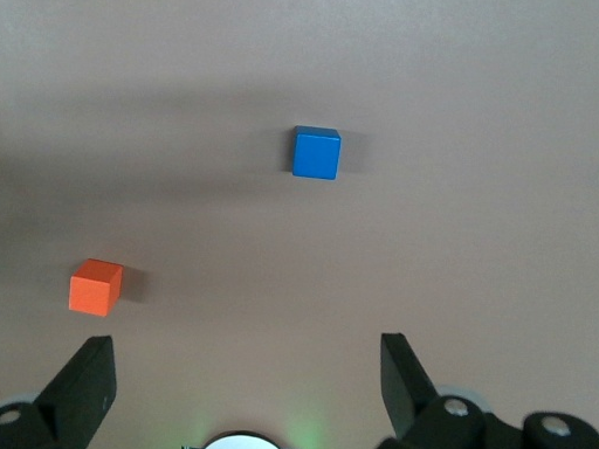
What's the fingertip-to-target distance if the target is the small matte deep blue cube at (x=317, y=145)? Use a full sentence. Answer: From the fingertips, the distance to the small matte deep blue cube at (x=317, y=145) comes to 362 mm.
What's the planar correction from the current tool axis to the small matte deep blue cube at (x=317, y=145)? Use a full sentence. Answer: The in-plane displacement from the gripper axis to the small matte deep blue cube at (x=317, y=145) amounts to 59 mm right and 55 mm up.
